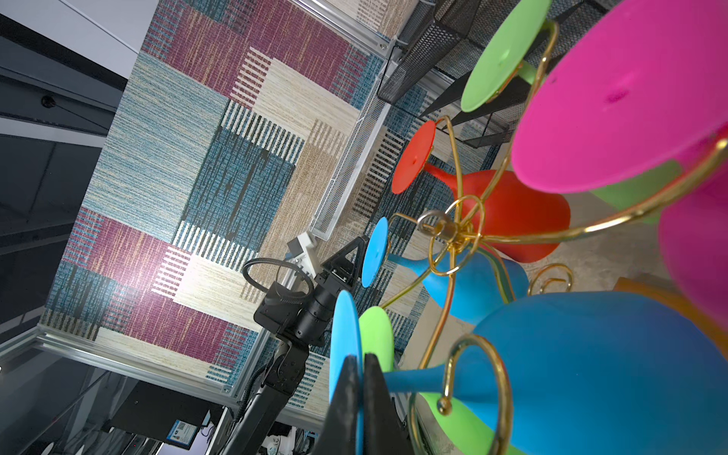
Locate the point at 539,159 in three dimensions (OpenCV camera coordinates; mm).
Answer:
(69, -23, 99)

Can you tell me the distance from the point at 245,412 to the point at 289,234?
16.13 inches

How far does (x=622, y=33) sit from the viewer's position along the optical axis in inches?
3.47

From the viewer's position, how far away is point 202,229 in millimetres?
700

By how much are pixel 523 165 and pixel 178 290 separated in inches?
33.72

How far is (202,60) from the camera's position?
64.4 centimetres

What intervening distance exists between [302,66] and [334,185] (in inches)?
12.12

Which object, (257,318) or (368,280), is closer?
(368,280)

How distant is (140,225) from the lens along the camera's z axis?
674 mm

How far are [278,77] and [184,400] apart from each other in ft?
3.194

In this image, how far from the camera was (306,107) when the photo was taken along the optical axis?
2.297 feet

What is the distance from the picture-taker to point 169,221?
684 mm

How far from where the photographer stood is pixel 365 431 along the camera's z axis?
0.212ft

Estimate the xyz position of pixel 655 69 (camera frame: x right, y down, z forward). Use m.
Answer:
(0.084, -0.041, 0.073)

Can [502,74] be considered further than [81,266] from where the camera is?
No

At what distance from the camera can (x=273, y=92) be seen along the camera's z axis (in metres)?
0.682

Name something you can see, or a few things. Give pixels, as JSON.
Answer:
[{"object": "gold curl", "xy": [504, 393]}]

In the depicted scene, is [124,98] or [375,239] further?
[124,98]
